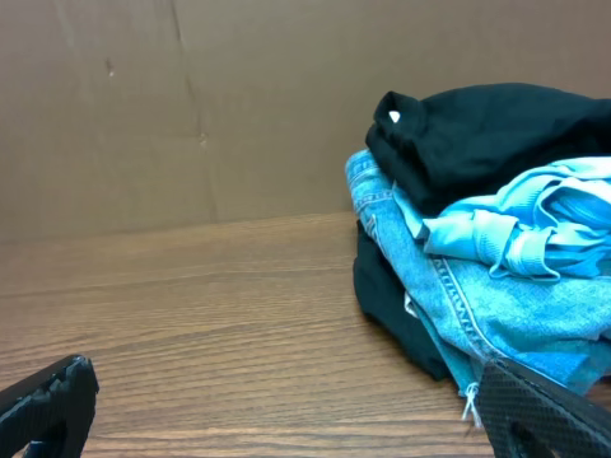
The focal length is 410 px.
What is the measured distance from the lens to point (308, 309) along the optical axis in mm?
422

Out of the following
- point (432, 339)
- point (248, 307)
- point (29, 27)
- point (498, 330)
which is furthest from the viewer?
point (29, 27)

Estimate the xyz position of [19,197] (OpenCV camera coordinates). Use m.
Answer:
(-0.434, -0.048, 0.604)

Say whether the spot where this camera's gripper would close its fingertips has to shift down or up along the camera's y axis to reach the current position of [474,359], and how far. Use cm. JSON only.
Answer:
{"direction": "down", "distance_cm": 5.9}

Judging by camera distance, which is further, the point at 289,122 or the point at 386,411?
the point at 289,122

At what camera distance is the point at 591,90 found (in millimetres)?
576

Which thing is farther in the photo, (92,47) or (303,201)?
(303,201)

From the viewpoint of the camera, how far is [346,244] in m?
0.540

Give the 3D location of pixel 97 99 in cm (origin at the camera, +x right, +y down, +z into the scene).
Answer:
(-28.1, -17.5, 54.3)

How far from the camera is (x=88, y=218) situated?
626 mm

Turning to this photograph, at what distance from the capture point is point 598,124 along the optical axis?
332mm

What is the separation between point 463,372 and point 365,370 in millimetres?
75

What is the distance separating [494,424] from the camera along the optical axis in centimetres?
9.1

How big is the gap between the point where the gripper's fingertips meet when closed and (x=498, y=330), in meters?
0.239

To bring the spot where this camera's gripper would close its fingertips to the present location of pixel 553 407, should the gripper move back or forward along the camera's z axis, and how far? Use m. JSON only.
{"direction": "back", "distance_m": 0.023}

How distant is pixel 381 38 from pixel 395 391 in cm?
42.5

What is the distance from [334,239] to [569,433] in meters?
0.486

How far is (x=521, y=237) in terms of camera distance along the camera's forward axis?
306 mm

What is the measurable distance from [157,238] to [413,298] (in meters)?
0.402

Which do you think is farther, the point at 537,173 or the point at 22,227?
the point at 22,227

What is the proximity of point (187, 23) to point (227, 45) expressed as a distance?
2.13 inches

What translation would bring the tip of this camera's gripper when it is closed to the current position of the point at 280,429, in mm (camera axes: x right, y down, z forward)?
(-13, 110, 202)

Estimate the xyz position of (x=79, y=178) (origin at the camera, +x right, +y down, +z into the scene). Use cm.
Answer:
(-33.4, -7.5, 59.4)

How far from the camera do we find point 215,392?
0.331 metres

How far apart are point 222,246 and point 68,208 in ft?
0.855

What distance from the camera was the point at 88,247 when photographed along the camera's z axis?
23.58 inches

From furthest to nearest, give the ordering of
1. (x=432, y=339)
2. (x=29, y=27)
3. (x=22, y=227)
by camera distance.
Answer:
(x=22, y=227) → (x=29, y=27) → (x=432, y=339)
